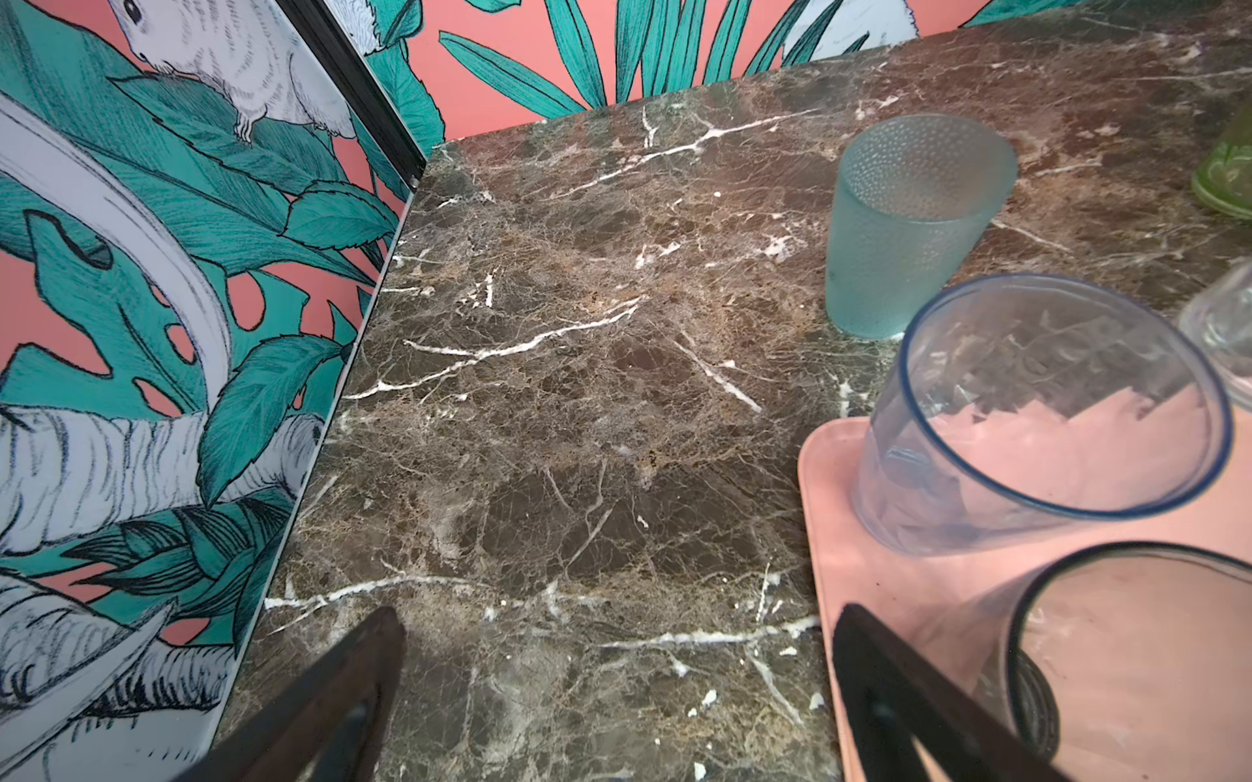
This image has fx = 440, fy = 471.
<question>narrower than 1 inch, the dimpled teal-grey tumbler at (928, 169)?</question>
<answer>no</answer>
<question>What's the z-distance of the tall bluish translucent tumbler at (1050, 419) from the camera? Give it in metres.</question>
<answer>0.180 metres</answer>
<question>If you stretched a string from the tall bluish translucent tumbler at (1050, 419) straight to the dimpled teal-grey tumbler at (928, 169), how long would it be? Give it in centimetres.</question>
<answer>12.9 centimetres</answer>
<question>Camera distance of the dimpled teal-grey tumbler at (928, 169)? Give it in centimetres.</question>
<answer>23.1 centimetres</answer>
